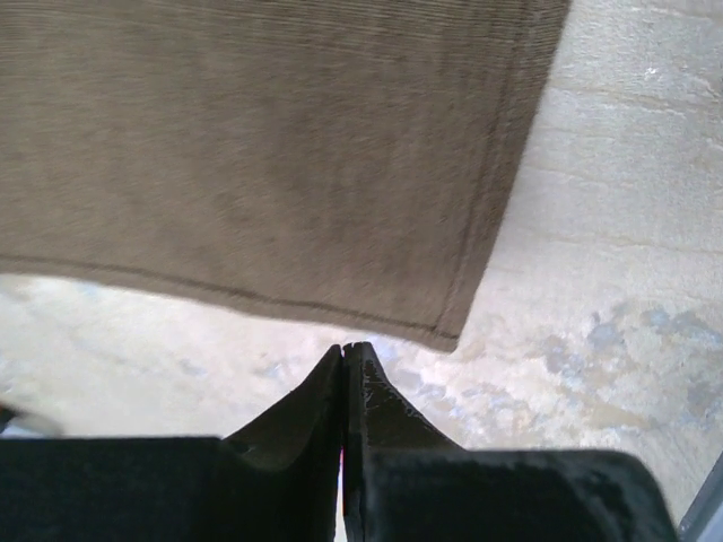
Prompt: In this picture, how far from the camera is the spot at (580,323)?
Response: 17.3 centimeters

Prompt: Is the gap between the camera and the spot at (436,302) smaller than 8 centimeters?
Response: no

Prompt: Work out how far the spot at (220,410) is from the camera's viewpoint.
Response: 24.8 centimeters

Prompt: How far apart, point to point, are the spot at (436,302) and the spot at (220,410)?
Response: 13.6 centimeters

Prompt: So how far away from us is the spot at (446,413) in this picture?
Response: 22.2 centimeters

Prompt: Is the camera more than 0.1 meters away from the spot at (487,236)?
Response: yes

